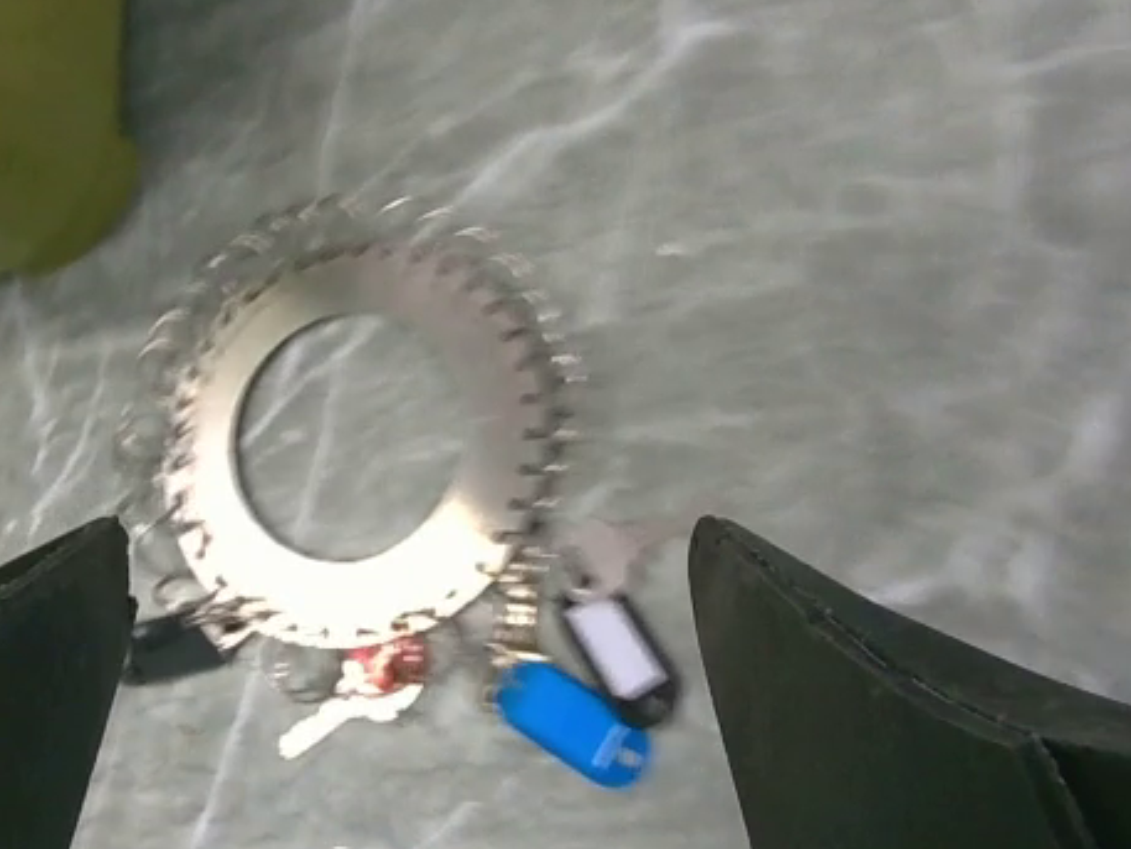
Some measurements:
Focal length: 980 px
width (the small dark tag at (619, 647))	0.9in
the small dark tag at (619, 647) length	1.6in
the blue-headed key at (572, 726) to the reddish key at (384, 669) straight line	2.5in
